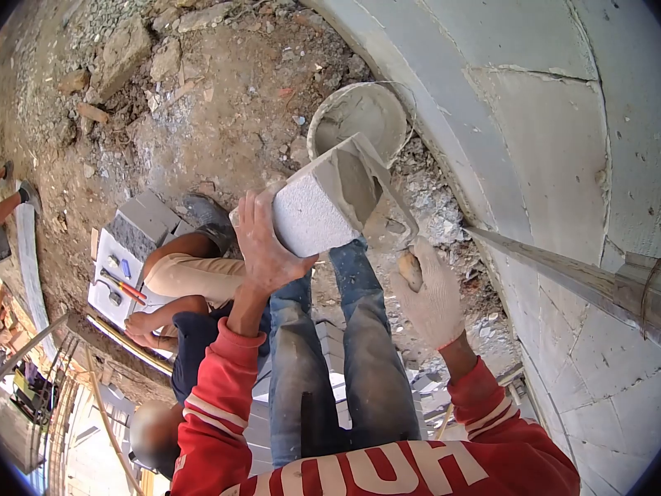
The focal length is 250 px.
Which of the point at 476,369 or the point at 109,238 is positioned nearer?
the point at 476,369

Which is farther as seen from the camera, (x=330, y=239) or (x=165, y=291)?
(x=165, y=291)

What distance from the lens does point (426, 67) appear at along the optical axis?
13.64 inches

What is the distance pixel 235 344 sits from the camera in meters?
0.32

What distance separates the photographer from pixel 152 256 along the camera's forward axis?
541mm

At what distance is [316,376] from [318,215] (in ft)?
1.35

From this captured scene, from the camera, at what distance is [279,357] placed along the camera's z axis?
561mm

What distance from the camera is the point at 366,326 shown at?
0.58 meters

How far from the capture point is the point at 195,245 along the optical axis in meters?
0.63

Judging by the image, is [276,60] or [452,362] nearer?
[452,362]

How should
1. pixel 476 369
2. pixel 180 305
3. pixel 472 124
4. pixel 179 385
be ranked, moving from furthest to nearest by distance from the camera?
1. pixel 180 305
2. pixel 179 385
3. pixel 472 124
4. pixel 476 369

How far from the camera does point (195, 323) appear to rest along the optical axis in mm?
549

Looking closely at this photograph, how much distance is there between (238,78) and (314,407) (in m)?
0.94

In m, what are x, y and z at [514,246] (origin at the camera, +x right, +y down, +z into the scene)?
(0.391, 0.000, 0.437)

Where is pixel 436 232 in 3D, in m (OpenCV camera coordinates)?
(0.457, -0.063, 1.024)

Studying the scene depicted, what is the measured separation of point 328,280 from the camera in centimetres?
118.5

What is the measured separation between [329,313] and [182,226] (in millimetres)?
832

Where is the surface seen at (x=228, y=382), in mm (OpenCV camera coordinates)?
(-141, 187, 296)

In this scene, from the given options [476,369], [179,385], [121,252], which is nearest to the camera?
[476,369]

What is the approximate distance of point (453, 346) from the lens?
310mm

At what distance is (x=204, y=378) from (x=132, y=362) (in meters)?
2.26

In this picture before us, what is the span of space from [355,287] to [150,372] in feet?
7.39

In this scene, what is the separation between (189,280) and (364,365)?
470 millimetres
